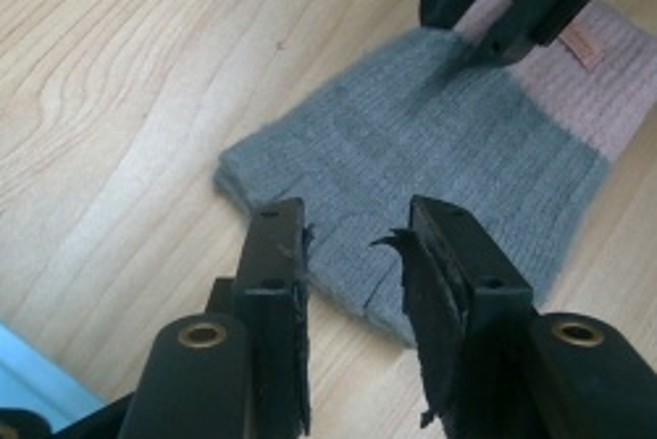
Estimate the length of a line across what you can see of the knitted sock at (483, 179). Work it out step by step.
Real size ≈ 10.9 cm
Endpoints: (391, 43), (553, 283)
Apparent size = √((553 - 391)² + (283 - 43)²) = 290 px
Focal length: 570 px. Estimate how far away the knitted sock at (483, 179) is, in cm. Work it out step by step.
Depth = focal length · real size / apparent size = 570 · 10.9 / 290 = 21.4 cm
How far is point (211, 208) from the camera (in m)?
0.203
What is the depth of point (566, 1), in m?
0.165
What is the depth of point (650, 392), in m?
0.064
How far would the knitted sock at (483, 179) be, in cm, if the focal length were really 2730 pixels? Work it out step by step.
Depth = focal length · real size / apparent size = 2730 · 10.9 / 290 = 102.6 cm
